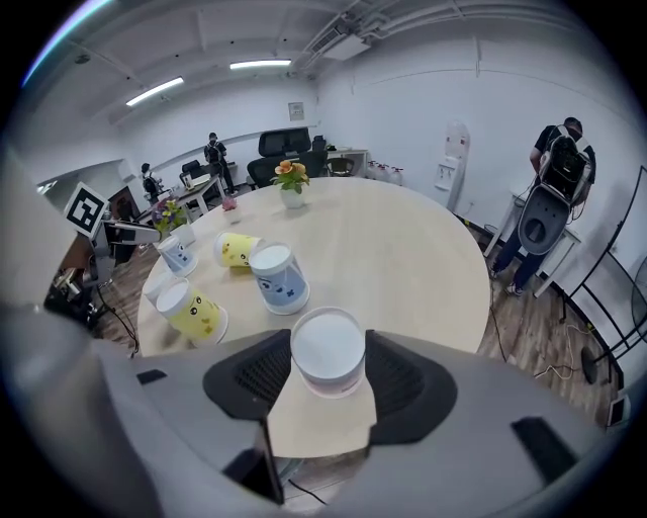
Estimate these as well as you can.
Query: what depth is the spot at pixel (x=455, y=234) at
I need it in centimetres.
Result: 32.1
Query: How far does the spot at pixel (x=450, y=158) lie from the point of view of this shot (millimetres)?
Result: 1436
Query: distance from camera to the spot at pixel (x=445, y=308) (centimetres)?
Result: 18.6
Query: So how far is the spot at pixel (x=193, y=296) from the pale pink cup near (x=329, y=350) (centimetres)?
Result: 17.4
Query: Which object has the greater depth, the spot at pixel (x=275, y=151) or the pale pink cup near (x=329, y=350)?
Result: spot at pixel (x=275, y=151)
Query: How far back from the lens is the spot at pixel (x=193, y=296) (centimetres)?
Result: 14.8
